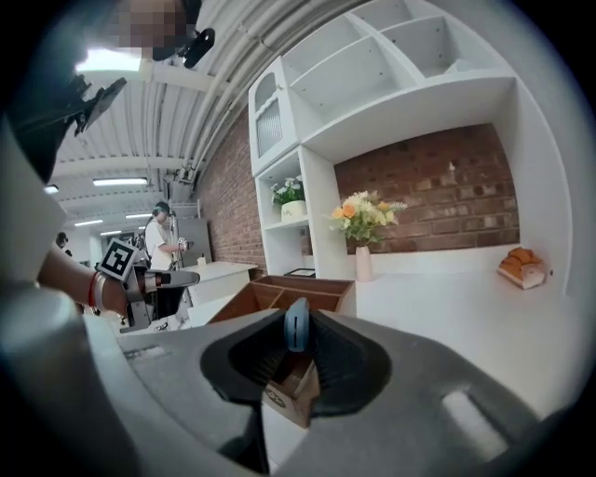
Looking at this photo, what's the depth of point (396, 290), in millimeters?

345

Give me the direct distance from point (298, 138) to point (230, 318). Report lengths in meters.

0.534

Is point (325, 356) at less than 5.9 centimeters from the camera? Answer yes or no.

no

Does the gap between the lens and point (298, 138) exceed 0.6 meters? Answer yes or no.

no

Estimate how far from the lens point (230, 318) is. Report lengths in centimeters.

21.4

